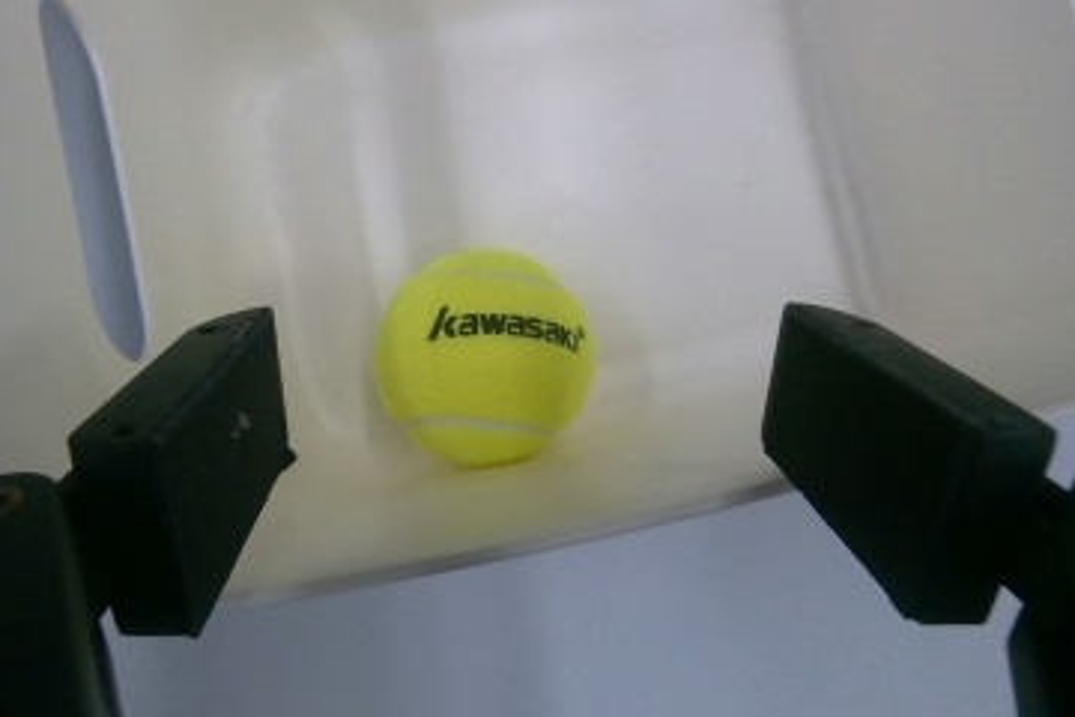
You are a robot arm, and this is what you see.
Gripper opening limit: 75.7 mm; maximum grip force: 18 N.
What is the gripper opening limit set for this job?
75.7 mm
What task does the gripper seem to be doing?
Picking up a tennis ball
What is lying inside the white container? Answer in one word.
Ball
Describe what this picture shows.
Two dark gripper jaws are open on either side of a yellow-green ball with black lettering, which rests in a whitish plastic container.
